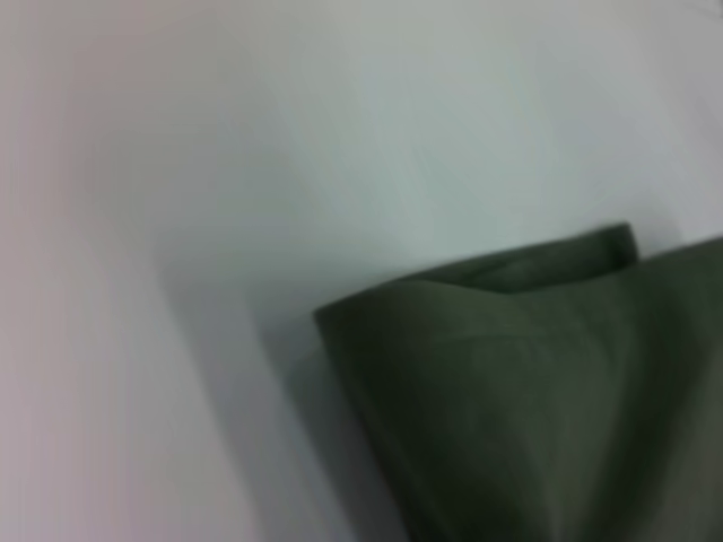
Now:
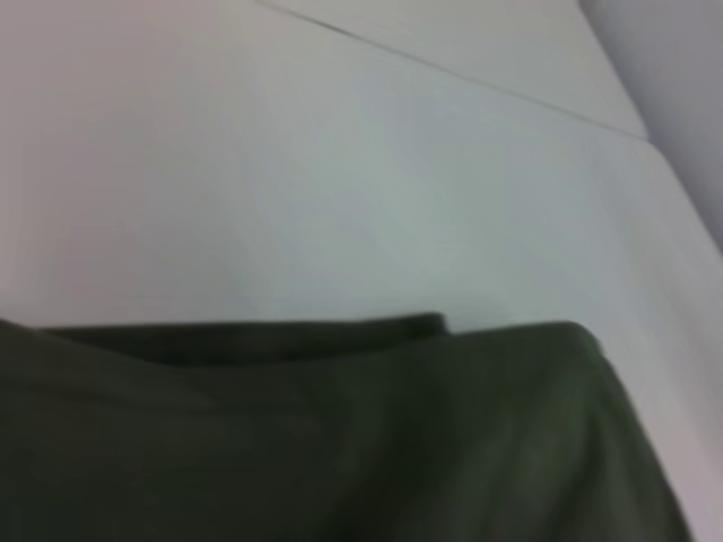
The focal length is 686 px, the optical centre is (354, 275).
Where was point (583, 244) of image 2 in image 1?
[657, 126]
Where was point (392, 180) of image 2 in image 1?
[460, 45]
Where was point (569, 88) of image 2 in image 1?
out of view
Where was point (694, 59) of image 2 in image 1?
out of view
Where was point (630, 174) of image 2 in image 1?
[708, 55]
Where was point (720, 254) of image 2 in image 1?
out of view
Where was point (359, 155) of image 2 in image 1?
[426, 16]
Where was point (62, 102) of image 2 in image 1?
out of view
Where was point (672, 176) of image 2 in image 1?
out of view
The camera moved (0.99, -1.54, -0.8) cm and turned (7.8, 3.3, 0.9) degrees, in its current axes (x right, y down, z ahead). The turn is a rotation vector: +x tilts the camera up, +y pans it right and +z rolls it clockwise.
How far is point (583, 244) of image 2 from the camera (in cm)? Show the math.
Same point in image 1: (657, 126)
Lens distortion: small
Corrected for the turn = (657, 126) rotated by (-7.8, -3.3, -0.9) degrees = (604, 220)
Parallax in y = 220 - 244 = -24 px
Pixels from centre = 220 - 275 = -55 px
Depth = (focal length × move down - pixels from centre × move ahead) / parallax = (686 × (-1.54) - (-55) × (-0.8)) / (-24) = (-1056.44 - 44) / (-24) = -1100.44 / (-24) = 45.9 cm
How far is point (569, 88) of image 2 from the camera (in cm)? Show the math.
Same point in image 1: out of view, so can't triangulate
Depth by eye ≈ 60.1 cm
